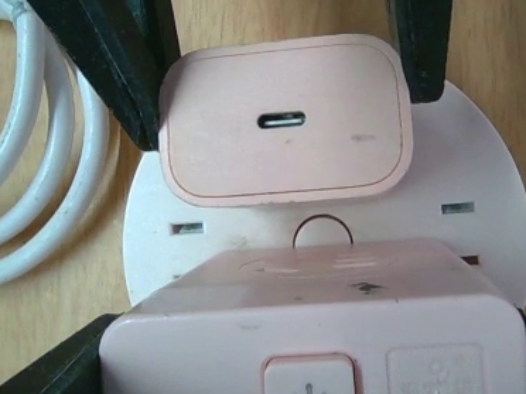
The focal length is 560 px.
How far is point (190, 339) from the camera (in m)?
0.07
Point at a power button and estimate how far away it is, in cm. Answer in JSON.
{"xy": [310, 391], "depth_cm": 7.2}
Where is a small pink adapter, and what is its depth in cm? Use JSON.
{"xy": [294, 120], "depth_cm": 9.4}
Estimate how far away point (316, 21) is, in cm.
17.5
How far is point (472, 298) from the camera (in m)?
0.07
